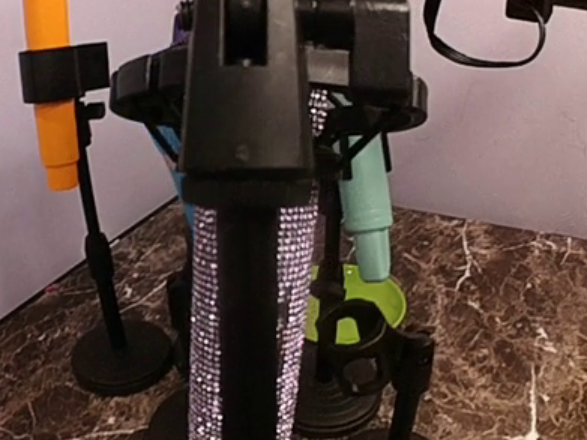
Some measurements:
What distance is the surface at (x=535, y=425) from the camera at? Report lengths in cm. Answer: 42.1 centimetres.
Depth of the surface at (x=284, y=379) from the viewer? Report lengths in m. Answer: 0.156 metres.
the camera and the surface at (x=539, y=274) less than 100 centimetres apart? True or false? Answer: True.
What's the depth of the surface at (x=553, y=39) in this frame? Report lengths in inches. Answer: 26.9 inches.
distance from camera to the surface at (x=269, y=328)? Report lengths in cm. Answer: 8.5 centimetres.
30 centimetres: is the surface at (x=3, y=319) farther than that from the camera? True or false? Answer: True.
